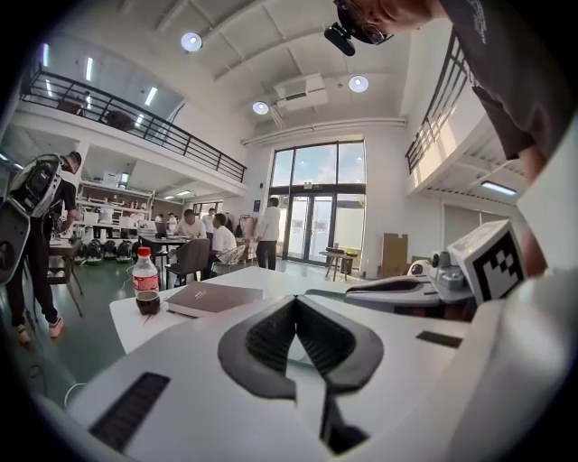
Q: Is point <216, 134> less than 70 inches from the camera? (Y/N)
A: N
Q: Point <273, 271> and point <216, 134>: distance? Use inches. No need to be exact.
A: 200
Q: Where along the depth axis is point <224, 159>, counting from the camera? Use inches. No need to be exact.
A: 166
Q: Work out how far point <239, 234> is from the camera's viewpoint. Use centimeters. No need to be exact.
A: 463
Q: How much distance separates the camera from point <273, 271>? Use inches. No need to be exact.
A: 30
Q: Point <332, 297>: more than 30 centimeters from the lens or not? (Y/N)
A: Y
